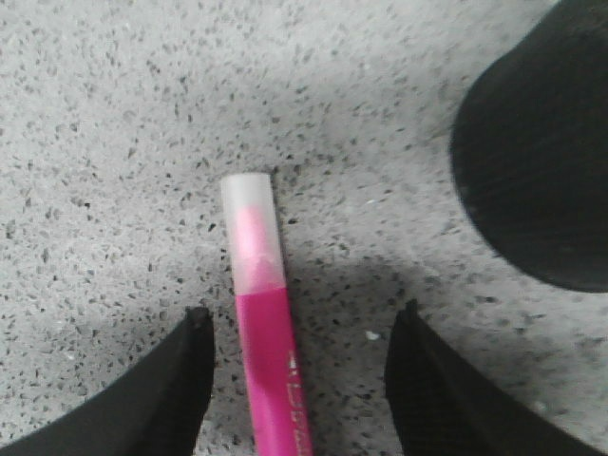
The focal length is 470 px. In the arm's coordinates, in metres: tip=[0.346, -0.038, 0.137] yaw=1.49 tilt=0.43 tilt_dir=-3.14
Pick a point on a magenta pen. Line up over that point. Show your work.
Magenta pen: at (268, 343)
Going straight down, the gripper lands at: (303, 323)
Gap right in the picture ≈ -0.010 m
Gap up in the picture ≈ -0.004 m
Picture right, in the arm's axes = (cos(yaw), sin(yaw)) = (cos(1.49), sin(1.49)) = (0.081, 0.997)
Picture up, in the arm's axes = (-sin(yaw), cos(yaw)) = (-0.997, 0.081)
Move = gap right × picture right + gap up × picture up = -0.010 × (0.081, 0.997) + (-0.004) × (-0.997, 0.081) = (0.003, -0.010) m
Goal = tip + move = (0.346, -0.038) + (0.003, -0.010) = (0.349, -0.048) m
Distance to move = √(0.003² + (-0.010)²) = 0.010 m
Lined up before the move (within 0.02 m)? 0.010 < 0.02, so yes
